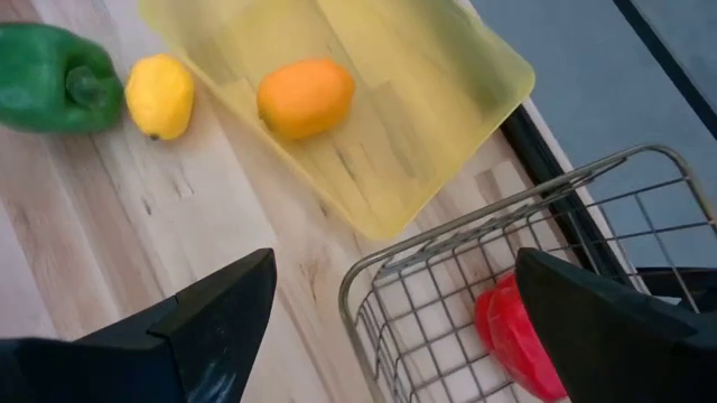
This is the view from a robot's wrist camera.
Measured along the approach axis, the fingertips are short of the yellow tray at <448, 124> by 24.5 cm.
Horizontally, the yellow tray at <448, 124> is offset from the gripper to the right.
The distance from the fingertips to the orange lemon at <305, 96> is 19.8 cm.
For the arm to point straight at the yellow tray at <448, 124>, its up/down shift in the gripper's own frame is 0.7 cm up.
